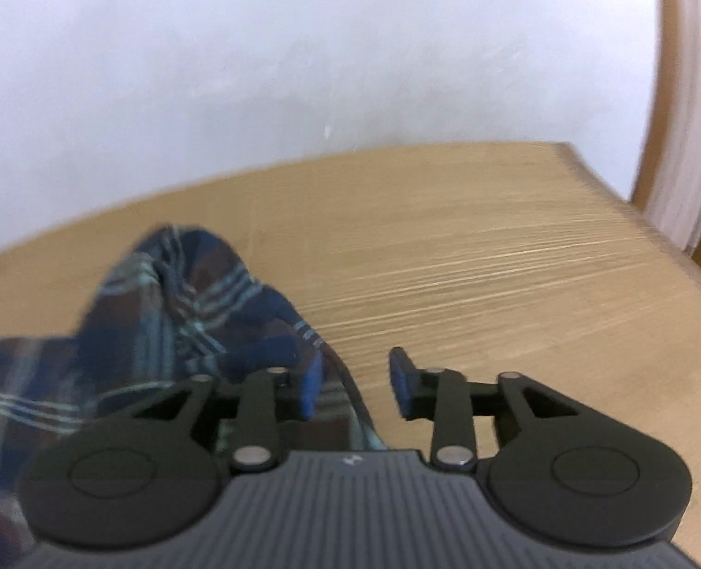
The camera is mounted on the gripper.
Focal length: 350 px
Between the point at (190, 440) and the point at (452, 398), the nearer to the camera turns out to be the point at (190, 440).
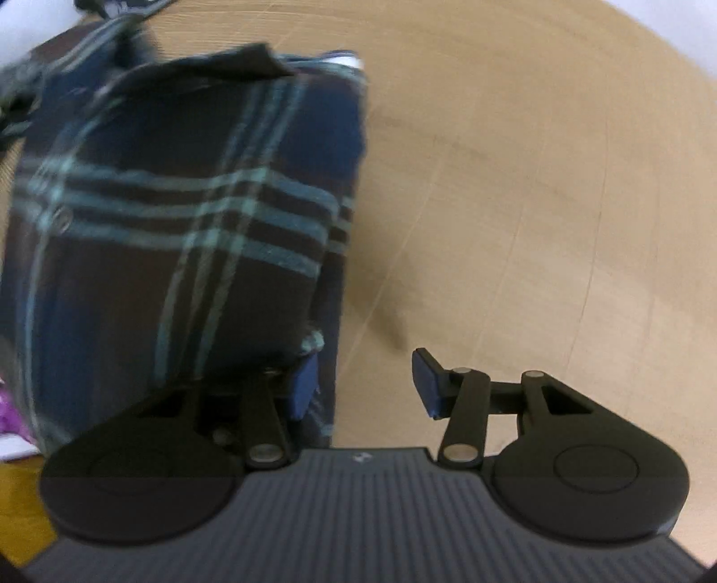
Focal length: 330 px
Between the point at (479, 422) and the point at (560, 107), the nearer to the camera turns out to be the point at (479, 422).
